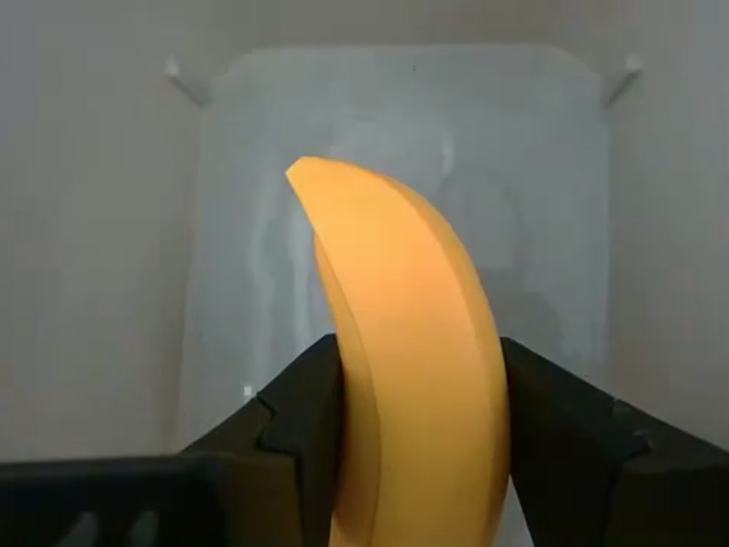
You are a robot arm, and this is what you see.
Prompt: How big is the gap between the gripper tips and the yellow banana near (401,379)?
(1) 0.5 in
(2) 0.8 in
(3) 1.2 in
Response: 3

